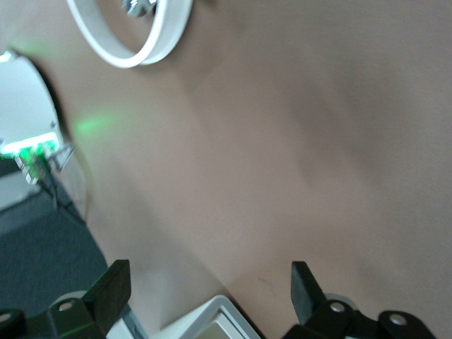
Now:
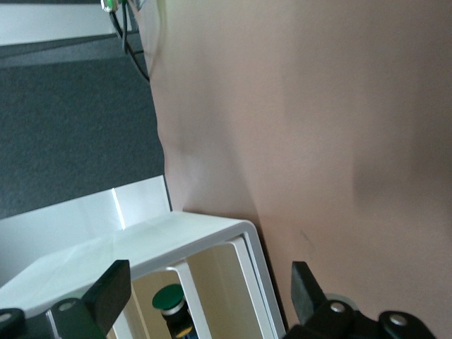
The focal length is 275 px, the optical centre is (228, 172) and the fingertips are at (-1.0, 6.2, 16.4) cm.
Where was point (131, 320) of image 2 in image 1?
out of view
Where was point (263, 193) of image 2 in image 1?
[220, 265]
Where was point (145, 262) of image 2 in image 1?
out of view
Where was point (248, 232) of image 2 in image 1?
[223, 304]
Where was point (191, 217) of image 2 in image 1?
[171, 326]
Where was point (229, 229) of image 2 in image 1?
[206, 311]
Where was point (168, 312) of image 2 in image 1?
out of view
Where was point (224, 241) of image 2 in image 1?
[207, 323]
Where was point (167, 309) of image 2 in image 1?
out of view
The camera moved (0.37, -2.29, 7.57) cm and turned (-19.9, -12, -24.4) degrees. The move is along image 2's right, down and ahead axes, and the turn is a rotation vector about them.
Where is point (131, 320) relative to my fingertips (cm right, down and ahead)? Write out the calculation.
In image 1: out of view, so can't triangulate
Depth ~ 24.9 cm
Right of the camera ~ -8.8 cm
Down from the camera ~ 13.6 cm
Offset = (right, down, depth) - fingertips = (-8.8, 13.6, 24.9) - (-1.0, 6.2, 16.4) = (-7.8, 7.4, 8.5) cm
If I closed now, would that point be between the fingertips? no
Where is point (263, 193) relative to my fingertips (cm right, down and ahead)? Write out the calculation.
In image 1: (220, 265)
Lens distortion: small
Corrected for the turn = (220, 265) rotated by (19.9, 12, 24.4) degrees = (259, 170)
Shift in y = 170 - 193 = -23 px
Pixels from centre = 170 - 172 = -2 px
Depth = (focal length * move down - pixels from centre * move ahead) / shift = (275 * (-2.29) - (-2) * 7.57) / (-23) = (-629.75 - (-15.14)) / (-23) = -614.61 / (-23) = 26.7 cm
Right of the camera = (x - centre x) * depth / focal length = (263 - 228) * 26.7 / 275 = 3.4 cm
Down from the camera = (y - centre y) * depth / focal length = (193 - 172) * 26.7 / 275 = 2.0 cm
Offset = (right, down, depth) - fingertips = (3.4, 2.0, 26.7) - (-1.0, 6.2, 16.4) = (4.4, -4.2, 10.3) cm
If I closed now, would that point be between the fingertips? no
